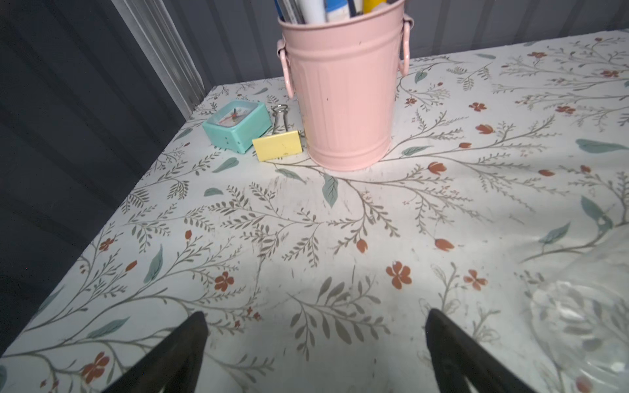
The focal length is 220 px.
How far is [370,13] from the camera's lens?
0.133 m

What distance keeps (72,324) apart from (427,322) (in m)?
0.249

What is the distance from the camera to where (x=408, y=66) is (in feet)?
0.562

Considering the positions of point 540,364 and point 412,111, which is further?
point 412,111

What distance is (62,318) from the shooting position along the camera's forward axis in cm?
17.3

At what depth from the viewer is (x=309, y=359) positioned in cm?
13.0

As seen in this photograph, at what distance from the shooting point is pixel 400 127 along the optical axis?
0.246m

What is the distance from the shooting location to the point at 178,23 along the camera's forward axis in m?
0.359

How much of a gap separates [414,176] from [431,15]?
269 mm

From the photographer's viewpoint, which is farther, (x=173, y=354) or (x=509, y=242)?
(x=509, y=242)

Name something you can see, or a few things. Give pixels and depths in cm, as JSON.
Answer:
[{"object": "teal clock", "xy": [235, 118], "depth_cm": 26.2}]

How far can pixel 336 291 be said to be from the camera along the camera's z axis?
15.1 centimetres

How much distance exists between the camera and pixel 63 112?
247 mm

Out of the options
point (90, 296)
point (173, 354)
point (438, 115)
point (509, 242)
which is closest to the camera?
point (173, 354)

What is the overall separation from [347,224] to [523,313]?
11.5cm

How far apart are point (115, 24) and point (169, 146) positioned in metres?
0.178

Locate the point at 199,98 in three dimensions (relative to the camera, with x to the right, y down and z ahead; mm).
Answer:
(-226, -179, 431)

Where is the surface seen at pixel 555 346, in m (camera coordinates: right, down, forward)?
(0.126, 0.074, 0.115)
